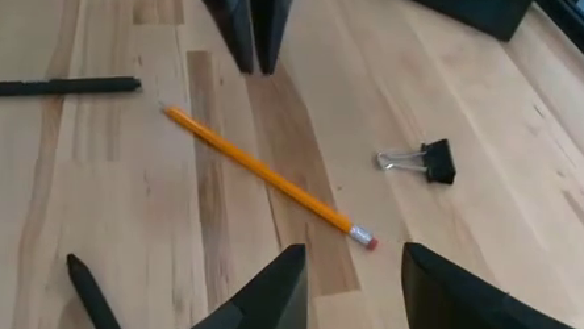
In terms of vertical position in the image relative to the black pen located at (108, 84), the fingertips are further down.
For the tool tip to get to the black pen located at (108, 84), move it 165 millimeters to the left, 16 millimeters up and 220 millimeters forward.
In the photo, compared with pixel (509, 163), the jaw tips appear lower.
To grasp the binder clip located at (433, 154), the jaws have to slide right.
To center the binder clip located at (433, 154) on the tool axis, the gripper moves 73 millimeters to the right and 33 millimeters down.
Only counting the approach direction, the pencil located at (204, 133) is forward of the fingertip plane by 195 millimeters.
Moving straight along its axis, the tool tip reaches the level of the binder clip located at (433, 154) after 205 millimeters.
